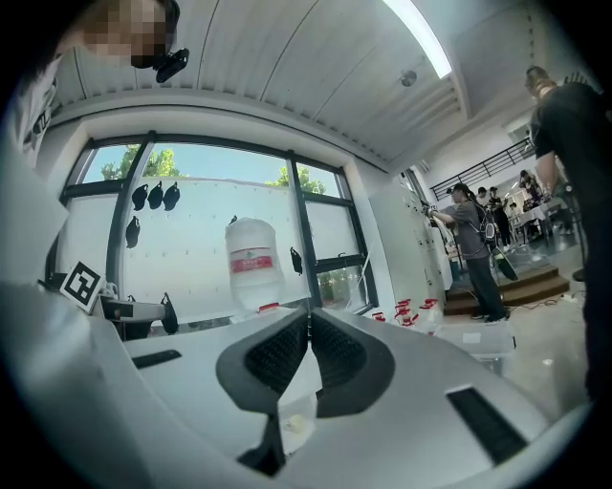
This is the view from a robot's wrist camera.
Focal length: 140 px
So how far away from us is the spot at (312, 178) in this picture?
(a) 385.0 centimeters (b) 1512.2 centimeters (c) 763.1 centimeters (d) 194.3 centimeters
d
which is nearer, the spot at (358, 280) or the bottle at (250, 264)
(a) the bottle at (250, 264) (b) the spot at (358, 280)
a
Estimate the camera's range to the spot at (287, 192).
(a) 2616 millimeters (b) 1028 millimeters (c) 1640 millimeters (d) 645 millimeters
c
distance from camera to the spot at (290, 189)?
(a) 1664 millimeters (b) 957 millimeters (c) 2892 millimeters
a
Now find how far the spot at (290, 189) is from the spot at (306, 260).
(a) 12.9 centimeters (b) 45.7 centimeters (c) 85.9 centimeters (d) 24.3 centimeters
c
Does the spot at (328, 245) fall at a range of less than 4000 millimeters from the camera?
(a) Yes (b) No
a
